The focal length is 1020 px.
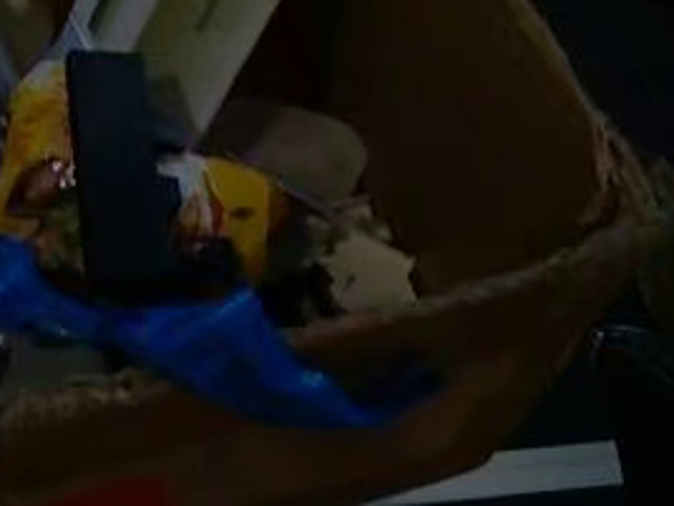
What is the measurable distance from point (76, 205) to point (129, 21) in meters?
0.097

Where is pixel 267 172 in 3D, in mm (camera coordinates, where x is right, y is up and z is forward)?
(-27, 31, 398)

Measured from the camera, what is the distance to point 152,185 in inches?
12.03

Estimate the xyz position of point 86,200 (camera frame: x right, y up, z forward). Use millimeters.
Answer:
(-73, 15, 296)

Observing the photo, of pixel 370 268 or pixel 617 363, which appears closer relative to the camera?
pixel 617 363

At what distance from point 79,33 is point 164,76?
6.0 cm

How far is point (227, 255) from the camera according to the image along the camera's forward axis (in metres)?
0.318

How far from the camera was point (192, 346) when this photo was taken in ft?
0.675

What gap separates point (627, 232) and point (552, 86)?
0.146 ft

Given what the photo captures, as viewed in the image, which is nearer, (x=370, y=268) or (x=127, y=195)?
(x=127, y=195)

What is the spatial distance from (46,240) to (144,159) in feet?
0.127

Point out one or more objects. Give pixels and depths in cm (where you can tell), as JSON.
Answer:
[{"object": "yellow packet", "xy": [26, 157], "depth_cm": 32.0}, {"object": "blue wrapper", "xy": [172, 336]}]

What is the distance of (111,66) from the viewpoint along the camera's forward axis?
322 millimetres

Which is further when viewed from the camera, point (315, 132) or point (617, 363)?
point (315, 132)

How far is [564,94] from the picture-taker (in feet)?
0.796

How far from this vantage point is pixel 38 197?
312mm

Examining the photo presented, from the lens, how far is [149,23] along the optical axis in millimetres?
366

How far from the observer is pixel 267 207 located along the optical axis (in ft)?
1.091
